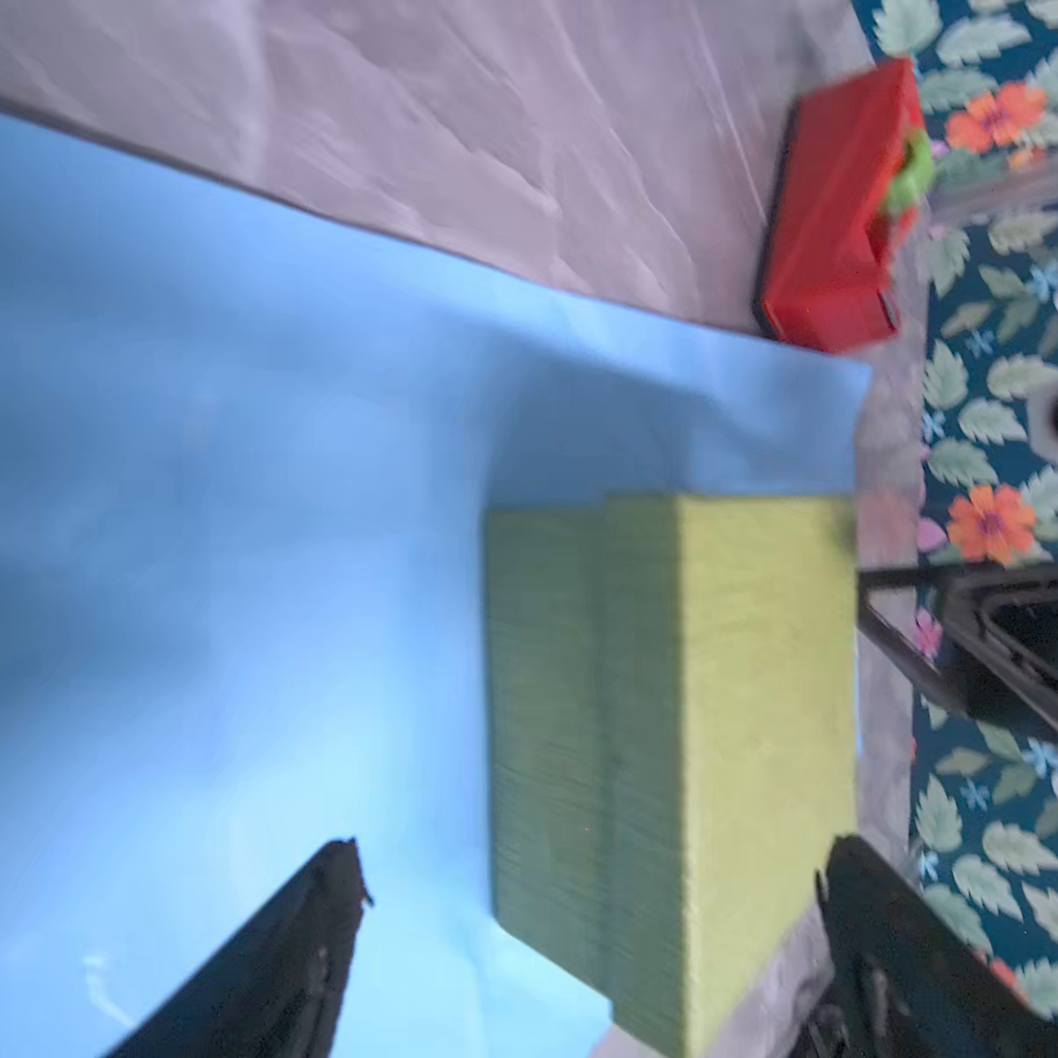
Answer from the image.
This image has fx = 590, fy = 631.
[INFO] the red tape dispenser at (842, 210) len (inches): 6.2
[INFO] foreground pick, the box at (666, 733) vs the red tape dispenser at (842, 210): box
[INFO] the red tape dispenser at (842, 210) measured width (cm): 8.6
